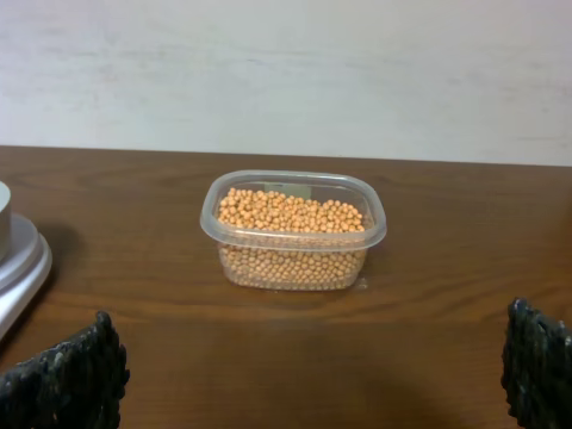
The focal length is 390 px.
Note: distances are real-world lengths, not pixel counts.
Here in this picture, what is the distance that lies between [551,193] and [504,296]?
28.9 centimetres

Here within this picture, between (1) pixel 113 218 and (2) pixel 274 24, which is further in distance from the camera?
(2) pixel 274 24

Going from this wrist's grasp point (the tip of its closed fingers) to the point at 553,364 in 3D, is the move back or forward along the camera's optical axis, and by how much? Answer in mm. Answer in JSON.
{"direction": "back", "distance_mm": 25}

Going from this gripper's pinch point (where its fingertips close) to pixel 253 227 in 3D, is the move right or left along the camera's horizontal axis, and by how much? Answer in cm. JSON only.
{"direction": "left", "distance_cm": 3.2}

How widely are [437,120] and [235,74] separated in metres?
0.32

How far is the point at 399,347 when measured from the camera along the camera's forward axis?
0.30 metres

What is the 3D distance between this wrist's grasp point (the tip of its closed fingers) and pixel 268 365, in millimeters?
207

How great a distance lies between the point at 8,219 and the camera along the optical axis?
1.003ft

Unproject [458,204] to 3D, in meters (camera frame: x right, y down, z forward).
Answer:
(0.234, -0.014, 0.513)

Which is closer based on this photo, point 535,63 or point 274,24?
point 274,24

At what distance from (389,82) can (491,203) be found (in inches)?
8.94

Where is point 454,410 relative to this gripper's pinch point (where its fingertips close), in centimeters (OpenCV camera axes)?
(11.2, 10.0, 16.4)

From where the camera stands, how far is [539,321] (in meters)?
0.08

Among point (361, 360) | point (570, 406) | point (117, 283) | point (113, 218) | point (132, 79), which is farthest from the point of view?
point (132, 79)

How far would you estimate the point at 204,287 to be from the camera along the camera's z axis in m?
0.35

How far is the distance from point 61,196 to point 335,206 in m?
0.34

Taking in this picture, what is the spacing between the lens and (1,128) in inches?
23.05

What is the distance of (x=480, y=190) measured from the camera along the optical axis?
0.55 m

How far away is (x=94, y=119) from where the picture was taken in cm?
58.2

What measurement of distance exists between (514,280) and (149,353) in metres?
0.35

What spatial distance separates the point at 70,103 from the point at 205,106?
0.19m

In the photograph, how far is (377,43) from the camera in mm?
539

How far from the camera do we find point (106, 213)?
45.2 cm

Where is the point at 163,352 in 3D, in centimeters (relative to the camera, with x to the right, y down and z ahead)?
(-9.1, 10.3, 29.3)

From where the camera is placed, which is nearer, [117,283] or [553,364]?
[553,364]

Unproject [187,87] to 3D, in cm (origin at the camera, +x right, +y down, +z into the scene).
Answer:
(-14.1, -18.3, 56.3)

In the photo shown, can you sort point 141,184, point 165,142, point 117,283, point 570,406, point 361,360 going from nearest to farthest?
point 570,406, point 361,360, point 117,283, point 141,184, point 165,142
